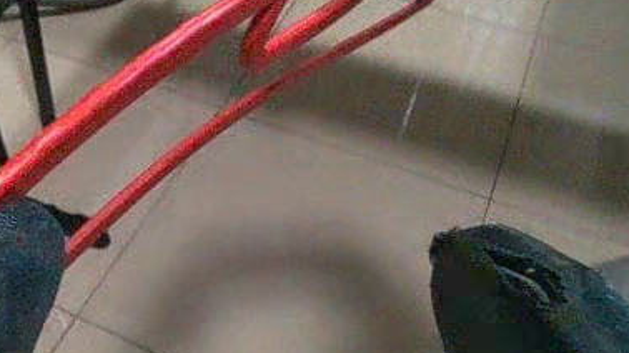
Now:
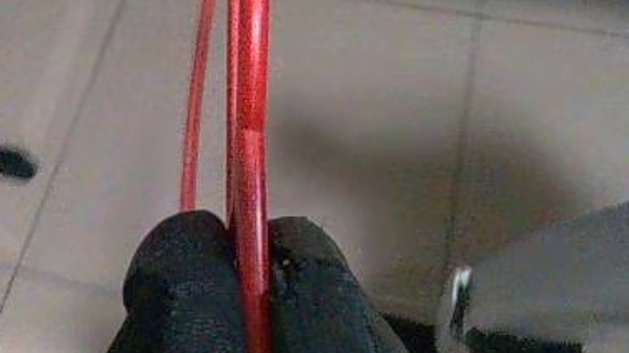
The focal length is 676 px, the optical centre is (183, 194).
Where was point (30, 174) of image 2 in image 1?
[105, 243]
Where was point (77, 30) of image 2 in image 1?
[163, 144]
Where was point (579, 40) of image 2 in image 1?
[570, 234]
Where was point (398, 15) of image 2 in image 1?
[423, 186]
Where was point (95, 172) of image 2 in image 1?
[156, 254]
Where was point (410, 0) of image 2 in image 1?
[435, 176]
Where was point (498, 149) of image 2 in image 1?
hidden
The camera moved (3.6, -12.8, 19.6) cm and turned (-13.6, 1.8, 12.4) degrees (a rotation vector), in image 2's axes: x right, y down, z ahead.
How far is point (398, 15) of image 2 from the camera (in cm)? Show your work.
Match in image 1: (423, 186)
Lens distortion: small
Corrected for the turn = (423, 186) rotated by (13.6, -1.8, -12.4) degrees = (383, -27)
Parallax in y = -27 - 15 = -42 px
Pixels from centre = -27 - 194 = -221 px
Depth = (focal length * move down - pixels from centre * move ahead) / parallax = (676 * (-12.8) - (-221) * 19.6) / (-42) = (-8652.8 - (-4331.6)) / (-42) = -4321.2 / (-42) = 102.9 cm
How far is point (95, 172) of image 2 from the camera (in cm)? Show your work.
Match in image 1: (156, 254)
Lens distortion: small
Corrected for the turn = (156, 254) rotated by (13.6, -1.8, -12.4) degrees = (131, 101)
Parallax in y = 101 - 172 = -71 px
Pixels from centre = 101 - 194 = -93 px
Depth = (focal length * move down - pixels from centre * move ahead) / parallax = (676 * (-12.8) - (-93) * 19.6) / (-71) = (-8652.8 - (-1822.8)) / (-71) = -6830 / (-71) = 96.2 cm
